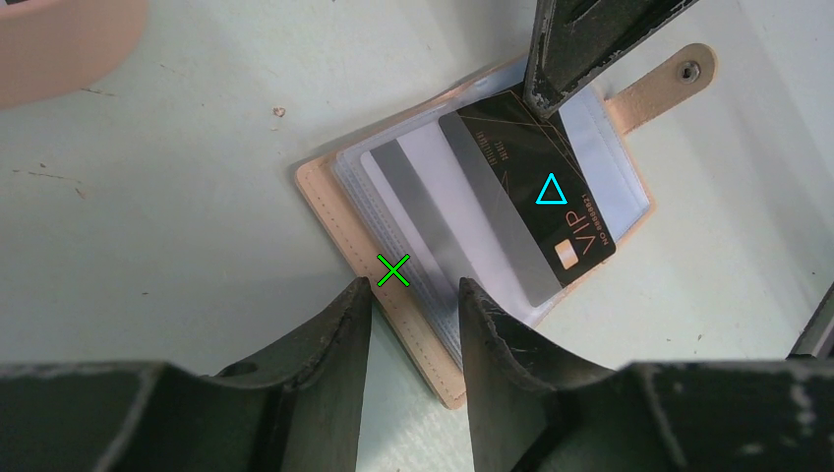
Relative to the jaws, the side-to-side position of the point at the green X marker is 0.8 cm to the left.
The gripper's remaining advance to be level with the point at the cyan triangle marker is 4.9 cm.
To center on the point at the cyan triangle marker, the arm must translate right.
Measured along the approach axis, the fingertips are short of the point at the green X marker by 0.7 cm.
